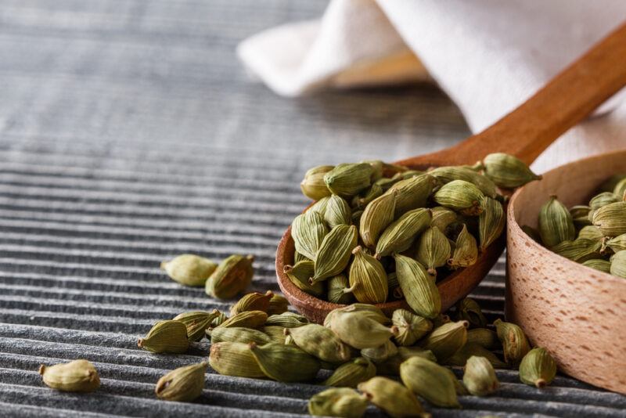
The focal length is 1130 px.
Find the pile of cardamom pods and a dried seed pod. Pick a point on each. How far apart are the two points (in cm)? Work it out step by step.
Pile of cardamom pods: pixel (397, 228), depth ≈ 25.8 cm
Dried seed pod: pixel (285, 362), depth ≈ 24.2 cm
Gap in the image plane ≈ 3.8 cm
Depth gap = 25.8 - 24.2 = 1.6 cm
Distance = √(gap in the image plane² + depth gap²) = √(3.8² + 1.6²) = 4.1 cm
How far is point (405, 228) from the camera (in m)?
0.26
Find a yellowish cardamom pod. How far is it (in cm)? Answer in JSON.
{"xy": [418, 287], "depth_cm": 24.8}
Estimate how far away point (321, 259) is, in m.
0.26
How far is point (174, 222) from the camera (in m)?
0.33
